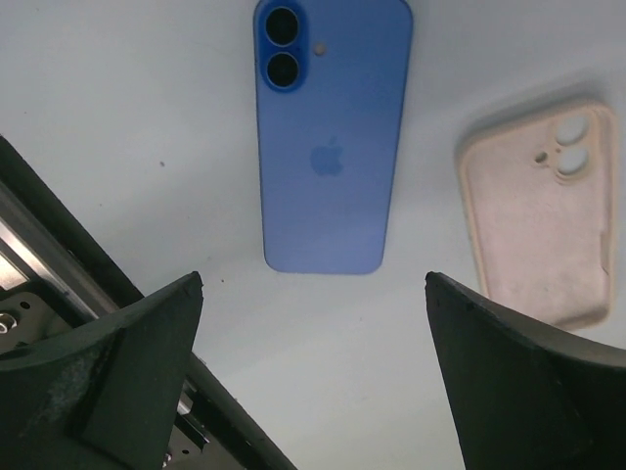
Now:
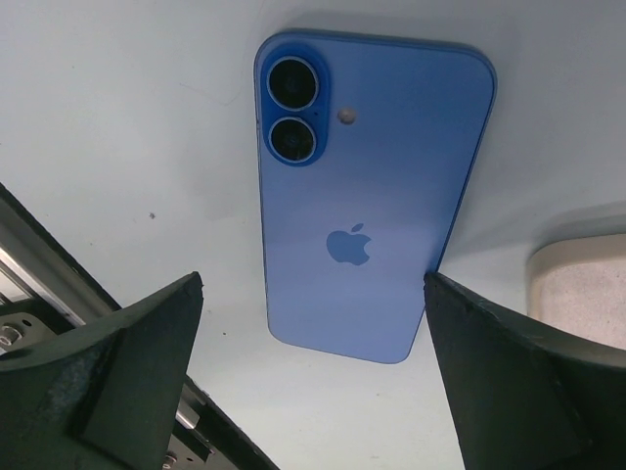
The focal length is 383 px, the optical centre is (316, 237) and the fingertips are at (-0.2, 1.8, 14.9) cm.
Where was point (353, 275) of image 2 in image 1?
[331, 185]
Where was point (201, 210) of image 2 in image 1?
[206, 150]
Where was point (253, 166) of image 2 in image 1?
[250, 101]
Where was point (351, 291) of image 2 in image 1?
[331, 201]
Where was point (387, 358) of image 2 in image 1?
[365, 267]
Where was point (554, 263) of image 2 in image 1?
[471, 153]
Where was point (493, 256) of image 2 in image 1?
[431, 154]
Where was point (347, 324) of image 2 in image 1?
[330, 236]
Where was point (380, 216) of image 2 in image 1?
[348, 129]
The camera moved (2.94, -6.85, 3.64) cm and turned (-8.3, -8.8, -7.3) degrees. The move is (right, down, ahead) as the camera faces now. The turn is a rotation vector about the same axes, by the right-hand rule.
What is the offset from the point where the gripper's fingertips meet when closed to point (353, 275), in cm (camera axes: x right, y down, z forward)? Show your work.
In image 1: (331, 185)
Lens distortion: small
With the camera's turn undone = (331, 185) rotated by (8.3, 8.8, 7.3) degrees = (403, 132)
Disparity in y = 132 - 275 = -143 px
Pixels from centre = 132 - 237 = -105 px
Depth = (focal length × move down - pixels from centre × move ahead) / disparity = (383 × (-6.85) - (-105) × 3.64) / (-143) = (-2623.55 - (-382.2)) / (-143) = -2241.35 / (-143) = 15.7 cm
Right of the camera = (x - centre x) × depth / focal length = (353 - 316) × 15.7 / 383 = 1.5 cm
Down from the camera = (y - centre y) × depth / focal length = (275 - 237) × 15.7 / 383 = 1.6 cm
From the fingertips = (right, down, depth) - fingertips = (1.5, 1.6, 15.7) - (-0.2, 1.8, 14.9) = (1.7, -0.2, 0.8) cm
Would the fingertips close on that exact spot? maybe
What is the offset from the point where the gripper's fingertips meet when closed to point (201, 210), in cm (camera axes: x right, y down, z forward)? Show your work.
In image 1: (206, 150)
Lens distortion: small
With the camera's turn undone = (206, 150) rotated by (8.3, 8.8, 7.3) degrees = (279, 83)
Disparity in y = 83 - 210 = -127 px
Pixels from centre = 83 - 237 = -154 px
Depth = (focal length × move down - pixels from centre × move ahead) / disparity = (383 × (-6.85) - (-154) × 3.64) / (-127) = (-2623.55 - (-560.56)) / (-127) = -2062.99 / (-127) = 16.2 cm
Right of the camera = (x - centre x) × depth / focal length = (201 - 316) × 16.2 / 383 = -4.9 cm
Down from the camera = (y - centre y) × depth / focal length = (210 - 237) × 16.2 / 383 = -1.1 cm
From the fingertips = (right, down, depth) - fingertips = (-4.9, -1.1, 16.2) - (-0.2, 1.8, 14.9) = (-4.7, -2.9, 1.3) cm
Would the fingertips close on that exact spot? no
